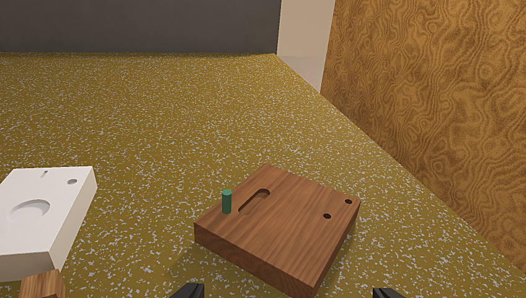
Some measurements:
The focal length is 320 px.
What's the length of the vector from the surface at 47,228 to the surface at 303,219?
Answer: 11.4 inches.
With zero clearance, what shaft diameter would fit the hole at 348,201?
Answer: 0.4 inches.
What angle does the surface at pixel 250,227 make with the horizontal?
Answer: 0 deg.
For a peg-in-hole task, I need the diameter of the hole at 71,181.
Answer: 0.5 inches.
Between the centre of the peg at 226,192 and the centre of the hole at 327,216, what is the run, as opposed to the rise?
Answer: 5.0 inches.
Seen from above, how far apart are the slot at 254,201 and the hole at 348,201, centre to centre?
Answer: 5.0 inches.
